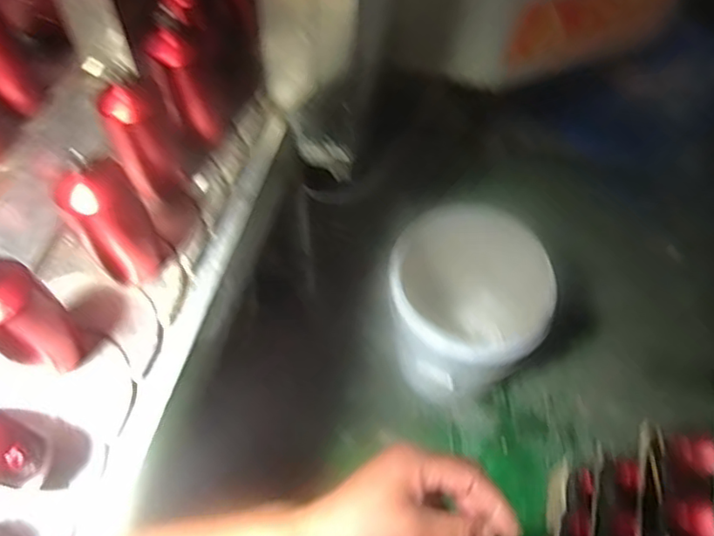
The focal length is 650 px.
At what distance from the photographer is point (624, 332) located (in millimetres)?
1503

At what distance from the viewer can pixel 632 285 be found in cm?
152.8

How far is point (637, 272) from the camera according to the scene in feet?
5.01

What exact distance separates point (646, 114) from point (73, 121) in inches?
47.67

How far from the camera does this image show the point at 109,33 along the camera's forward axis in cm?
92.8

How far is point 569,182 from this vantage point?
155.4 centimetres

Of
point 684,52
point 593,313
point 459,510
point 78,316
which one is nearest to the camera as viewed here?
point 459,510

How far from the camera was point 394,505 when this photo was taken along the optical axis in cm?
39.6

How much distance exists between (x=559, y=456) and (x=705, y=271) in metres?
0.57

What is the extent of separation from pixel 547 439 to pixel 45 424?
994 millimetres

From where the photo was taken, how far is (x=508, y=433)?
139.5 centimetres

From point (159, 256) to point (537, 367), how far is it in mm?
984

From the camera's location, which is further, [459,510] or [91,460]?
[91,460]

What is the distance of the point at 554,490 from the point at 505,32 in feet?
2.90

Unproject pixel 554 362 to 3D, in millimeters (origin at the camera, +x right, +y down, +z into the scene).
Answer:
(464, 221, 1500)

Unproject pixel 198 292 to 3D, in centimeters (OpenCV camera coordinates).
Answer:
(-19.7, 2.9, 82.0)

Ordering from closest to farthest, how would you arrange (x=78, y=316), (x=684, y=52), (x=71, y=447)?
(x=71, y=447)
(x=78, y=316)
(x=684, y=52)

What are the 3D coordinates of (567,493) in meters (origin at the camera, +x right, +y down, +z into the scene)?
(0.403, 0.427, 1.222)

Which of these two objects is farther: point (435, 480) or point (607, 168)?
point (607, 168)

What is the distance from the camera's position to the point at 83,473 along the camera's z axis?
72.7 centimetres

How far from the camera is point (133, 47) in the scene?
952mm

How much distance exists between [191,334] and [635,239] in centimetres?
114.9

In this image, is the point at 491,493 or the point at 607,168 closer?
the point at 491,493
